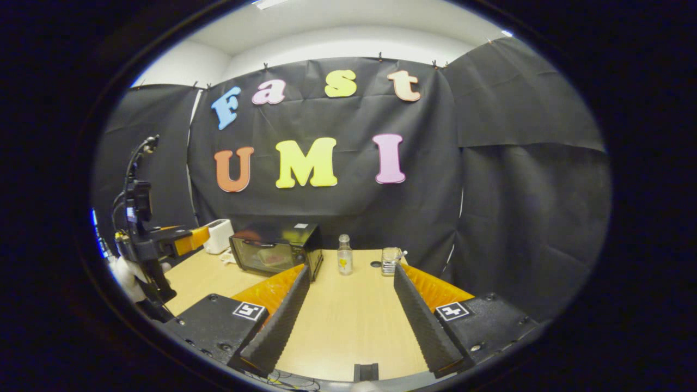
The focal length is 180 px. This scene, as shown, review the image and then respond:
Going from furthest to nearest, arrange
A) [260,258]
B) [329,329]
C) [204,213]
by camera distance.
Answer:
[204,213], [260,258], [329,329]

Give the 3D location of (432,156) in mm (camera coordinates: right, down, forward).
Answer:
(453, -270, 834)

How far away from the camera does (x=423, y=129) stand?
823 millimetres

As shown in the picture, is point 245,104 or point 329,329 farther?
point 245,104

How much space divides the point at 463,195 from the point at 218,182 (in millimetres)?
1398

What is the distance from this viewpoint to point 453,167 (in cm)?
82.1

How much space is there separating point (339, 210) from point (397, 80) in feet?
3.229

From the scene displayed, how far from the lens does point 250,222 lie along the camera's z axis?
86.8cm

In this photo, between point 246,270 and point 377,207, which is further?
point 377,207

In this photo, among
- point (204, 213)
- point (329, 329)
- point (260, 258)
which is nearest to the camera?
point (329, 329)

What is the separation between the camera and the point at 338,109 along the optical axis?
2.827 feet

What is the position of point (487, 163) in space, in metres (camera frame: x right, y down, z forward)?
(0.646, -0.196, 0.602)

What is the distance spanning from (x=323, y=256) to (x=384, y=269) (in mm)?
345

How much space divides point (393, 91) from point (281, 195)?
0.956m

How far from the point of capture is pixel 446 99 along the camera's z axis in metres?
0.764

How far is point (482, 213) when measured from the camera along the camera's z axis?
65.2 cm

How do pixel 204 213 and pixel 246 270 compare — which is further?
pixel 204 213

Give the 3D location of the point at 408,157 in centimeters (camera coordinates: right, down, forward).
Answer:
(31.4, -25.9, 84.7)

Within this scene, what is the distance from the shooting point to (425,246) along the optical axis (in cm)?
90.5

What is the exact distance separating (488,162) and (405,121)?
498 mm

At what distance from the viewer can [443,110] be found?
78.2cm

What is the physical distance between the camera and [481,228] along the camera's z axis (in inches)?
25.72

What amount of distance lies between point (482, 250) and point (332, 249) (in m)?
0.809
